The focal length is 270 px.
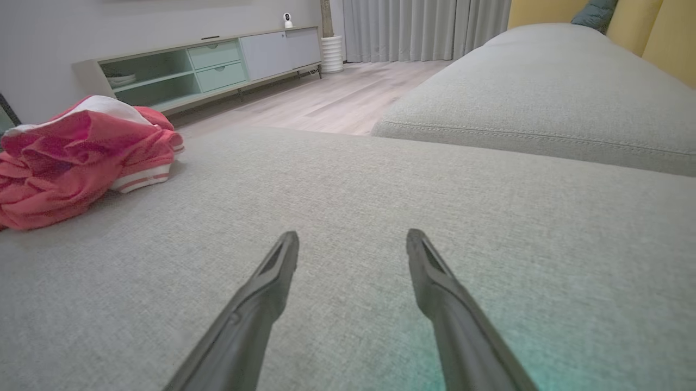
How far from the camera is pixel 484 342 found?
2.42 inches

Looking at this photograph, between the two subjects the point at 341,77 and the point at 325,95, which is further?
the point at 341,77

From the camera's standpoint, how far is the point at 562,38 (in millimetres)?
966

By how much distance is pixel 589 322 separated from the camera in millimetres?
97

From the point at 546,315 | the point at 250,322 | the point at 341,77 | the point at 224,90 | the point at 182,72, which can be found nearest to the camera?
the point at 250,322

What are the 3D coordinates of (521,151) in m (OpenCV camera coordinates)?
(0.248, -0.094, 0.378)

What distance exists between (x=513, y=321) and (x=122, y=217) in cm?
27.3

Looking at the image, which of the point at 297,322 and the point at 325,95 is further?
the point at 325,95

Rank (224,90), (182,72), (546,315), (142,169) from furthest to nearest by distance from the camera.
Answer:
(224,90)
(182,72)
(142,169)
(546,315)

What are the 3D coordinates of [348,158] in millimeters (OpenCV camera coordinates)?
(0, -56, 253)

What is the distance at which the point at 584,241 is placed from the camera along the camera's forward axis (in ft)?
0.42

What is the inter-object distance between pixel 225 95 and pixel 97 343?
2.54 metres

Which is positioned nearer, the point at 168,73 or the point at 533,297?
the point at 533,297

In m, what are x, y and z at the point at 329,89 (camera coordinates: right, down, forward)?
(-0.168, -1.149, 2.401)

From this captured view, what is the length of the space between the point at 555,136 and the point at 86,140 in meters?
0.51

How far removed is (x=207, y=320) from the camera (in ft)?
0.40

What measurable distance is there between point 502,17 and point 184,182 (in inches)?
142.97

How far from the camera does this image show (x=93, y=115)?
190 mm

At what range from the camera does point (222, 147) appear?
1.080 ft

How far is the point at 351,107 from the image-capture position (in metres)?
1.83

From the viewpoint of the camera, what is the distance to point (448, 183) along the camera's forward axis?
19.2 centimetres

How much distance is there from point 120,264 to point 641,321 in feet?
0.86

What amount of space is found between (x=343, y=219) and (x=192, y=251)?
3.72 inches
